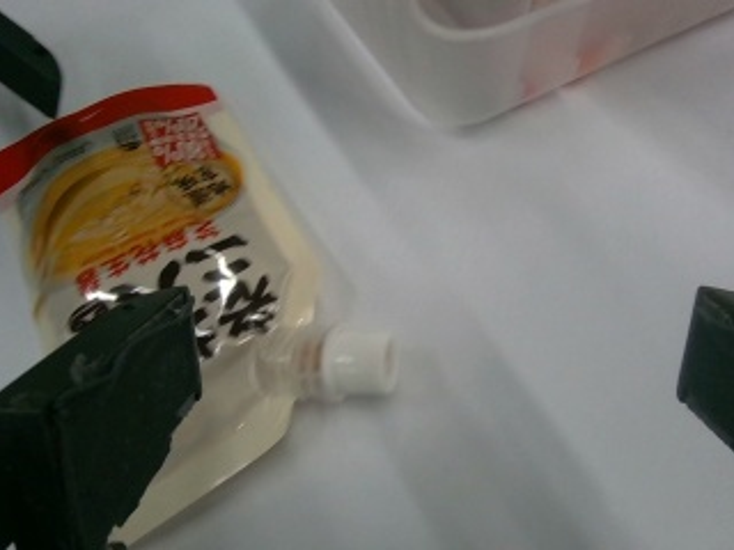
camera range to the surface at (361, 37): 0.225 metres.
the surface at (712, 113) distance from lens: 0.189 metres.
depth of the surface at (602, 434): 0.138 metres.
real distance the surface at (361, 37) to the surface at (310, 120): 0.051 metres.
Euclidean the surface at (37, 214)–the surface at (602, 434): 0.200 metres.
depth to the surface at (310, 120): 0.208 metres.
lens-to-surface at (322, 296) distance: 0.170 metres.
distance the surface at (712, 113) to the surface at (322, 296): 0.169 metres.
